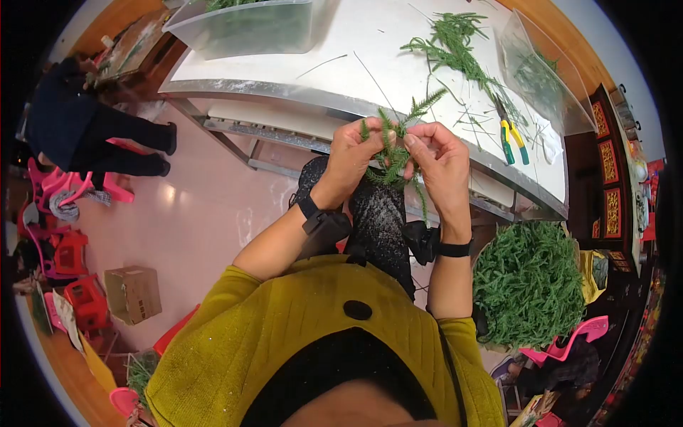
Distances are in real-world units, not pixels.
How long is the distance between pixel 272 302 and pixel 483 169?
0.39 metres

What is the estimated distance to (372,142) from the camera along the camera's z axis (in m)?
0.25

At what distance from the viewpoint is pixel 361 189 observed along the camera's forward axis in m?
0.50

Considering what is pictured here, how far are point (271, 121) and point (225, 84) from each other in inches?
8.52

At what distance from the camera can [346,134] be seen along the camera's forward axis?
0.831ft

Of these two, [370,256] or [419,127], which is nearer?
[419,127]

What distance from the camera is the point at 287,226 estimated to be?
29.8cm

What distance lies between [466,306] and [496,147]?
29.3cm

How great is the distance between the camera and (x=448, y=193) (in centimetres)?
21.3

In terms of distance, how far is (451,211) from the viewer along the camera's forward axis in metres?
0.22

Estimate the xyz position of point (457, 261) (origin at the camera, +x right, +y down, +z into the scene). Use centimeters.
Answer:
(15.7, 5.7, 25.5)

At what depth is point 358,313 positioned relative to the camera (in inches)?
9.96

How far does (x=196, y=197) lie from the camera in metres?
1.01

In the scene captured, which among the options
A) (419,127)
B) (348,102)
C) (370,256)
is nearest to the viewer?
(419,127)

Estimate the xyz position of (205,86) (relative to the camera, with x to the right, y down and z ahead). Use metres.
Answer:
(-0.262, -0.259, 0.310)

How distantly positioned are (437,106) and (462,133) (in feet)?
0.21

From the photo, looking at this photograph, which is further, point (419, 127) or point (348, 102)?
point (348, 102)

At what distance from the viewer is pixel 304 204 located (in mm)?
279

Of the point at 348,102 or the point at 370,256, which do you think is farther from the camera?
the point at 370,256

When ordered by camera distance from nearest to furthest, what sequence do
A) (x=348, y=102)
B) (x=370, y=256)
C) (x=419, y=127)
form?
(x=419, y=127)
(x=348, y=102)
(x=370, y=256)

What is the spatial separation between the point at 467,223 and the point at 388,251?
243mm

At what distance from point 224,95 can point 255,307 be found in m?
0.37

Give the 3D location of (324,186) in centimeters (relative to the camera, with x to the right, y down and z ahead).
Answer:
(-1.7, -4.0, 26.3)
